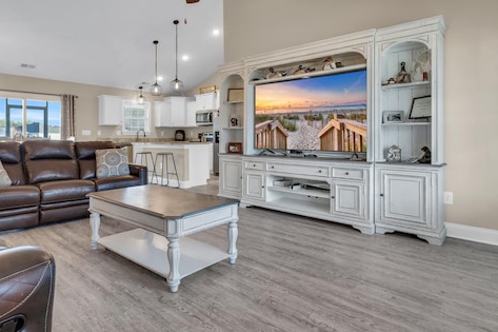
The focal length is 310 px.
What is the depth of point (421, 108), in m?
3.39
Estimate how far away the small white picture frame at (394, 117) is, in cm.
357.4
